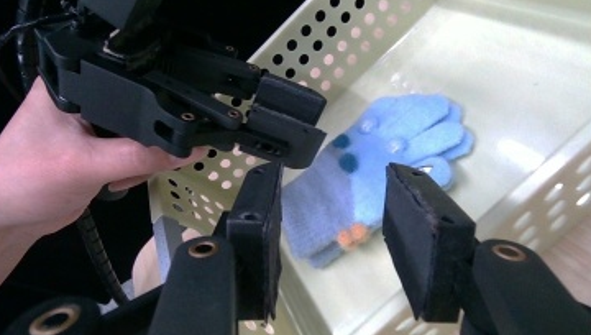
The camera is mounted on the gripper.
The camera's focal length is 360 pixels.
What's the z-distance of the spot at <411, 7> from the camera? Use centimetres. It's 30 cm away.
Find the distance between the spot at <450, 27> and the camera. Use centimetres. The camera is 28 cm from the spot at <450, 27>.
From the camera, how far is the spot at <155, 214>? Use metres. It's 0.24 m away.
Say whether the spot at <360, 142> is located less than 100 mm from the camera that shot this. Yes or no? No.
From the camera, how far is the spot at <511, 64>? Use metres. Roughly 0.23 m.
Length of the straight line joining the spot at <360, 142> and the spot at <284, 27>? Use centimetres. My estimate is 11 cm.
